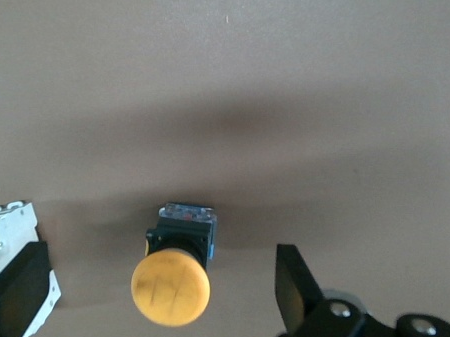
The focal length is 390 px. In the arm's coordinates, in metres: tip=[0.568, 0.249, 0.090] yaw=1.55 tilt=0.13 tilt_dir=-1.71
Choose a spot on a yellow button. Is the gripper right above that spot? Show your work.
Yellow button: pixel (170, 290)
Spot straight below the gripper: (192, 188)
Offset right in the picture: about -0.002 m
Offset up in the picture: about -0.028 m
Picture right, in the arm's axes = (cos(yaw), sin(yaw)) = (cos(1.55), sin(1.55)) = (0.021, 1.000)
Picture up, in the arm's axes = (-sin(yaw), cos(yaw)) = (-1.000, 0.021)
Move = offset right * picture right + offset up * picture up = -0.002 * (0.021, 1.000) + (-0.028) * (-1.000, 0.021) = (0.028, -0.003) m
New position = tip + move = (0.568, 0.249) + (0.028, -0.003) = (0.596, 0.246) m
Length of the move = sqrt(0.028^2 + (-0.003)^2) = 0.028 m
Lined up (within 0.02 m)? 0.028 >= 0.02, so no
